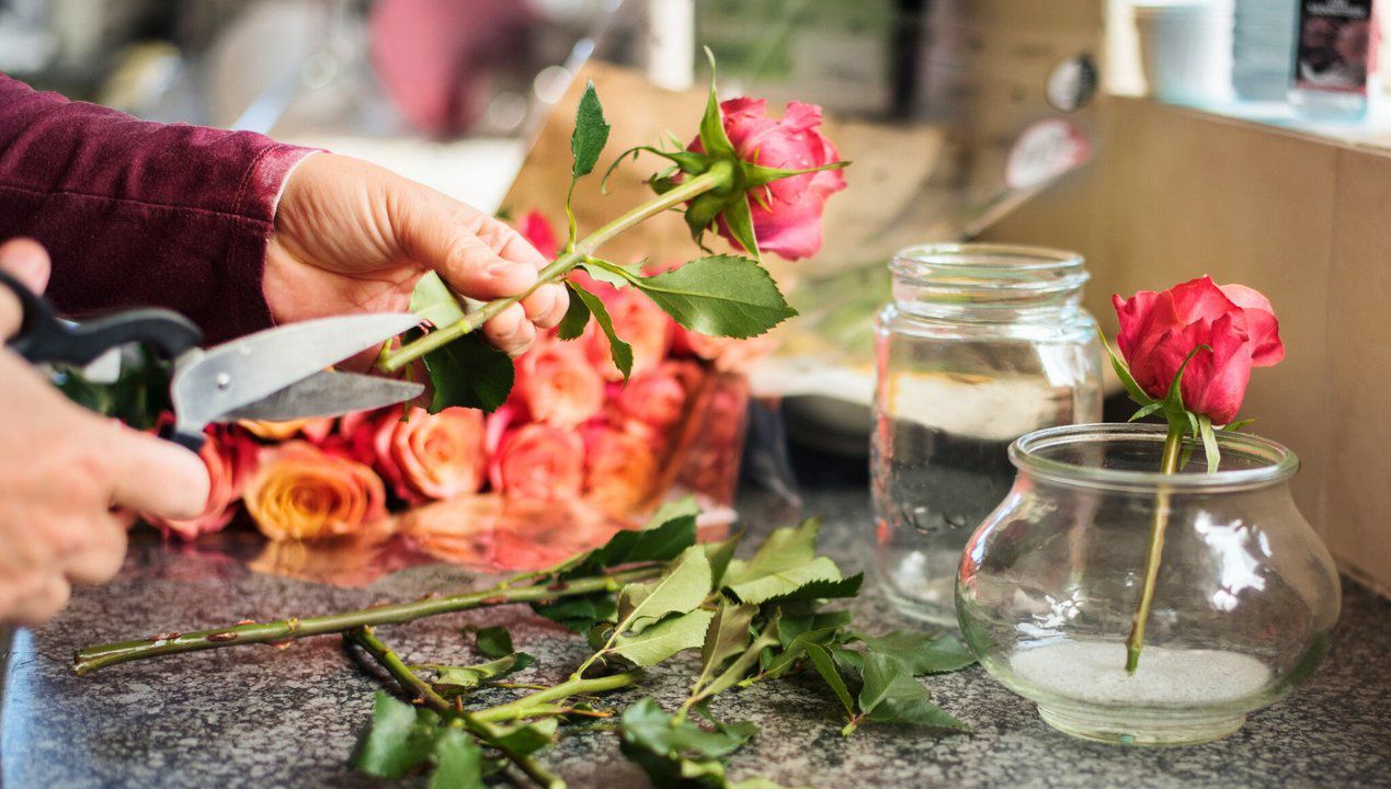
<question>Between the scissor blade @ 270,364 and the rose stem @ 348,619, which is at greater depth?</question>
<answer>rose stem</answer>
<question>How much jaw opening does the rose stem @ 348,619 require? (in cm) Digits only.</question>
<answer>0.7</answer>
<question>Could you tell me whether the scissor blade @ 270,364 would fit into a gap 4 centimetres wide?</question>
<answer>yep</answer>
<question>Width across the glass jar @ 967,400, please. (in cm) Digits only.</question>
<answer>10.0</answer>
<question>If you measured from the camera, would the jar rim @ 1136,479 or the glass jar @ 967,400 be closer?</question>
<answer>jar rim</answer>
